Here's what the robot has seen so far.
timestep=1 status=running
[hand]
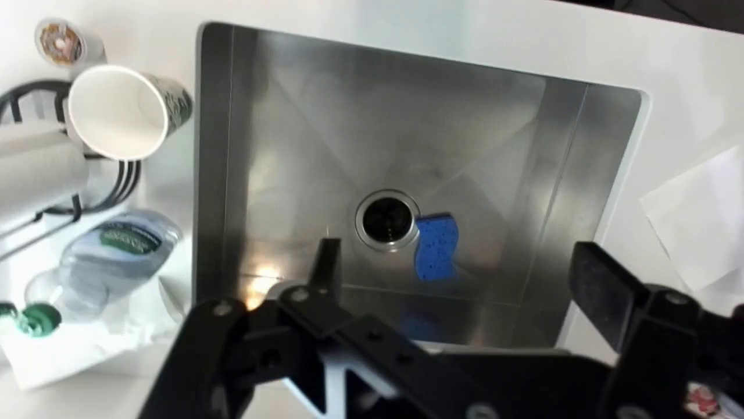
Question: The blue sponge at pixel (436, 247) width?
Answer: About 69 mm

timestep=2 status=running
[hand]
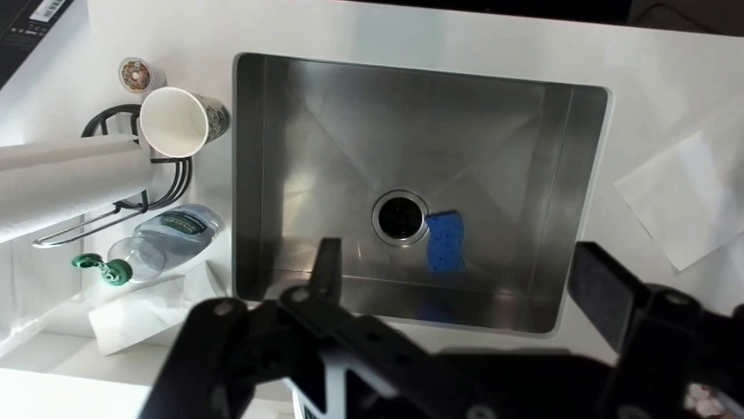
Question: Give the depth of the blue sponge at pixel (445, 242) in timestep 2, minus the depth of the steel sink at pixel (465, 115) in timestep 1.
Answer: 149 mm

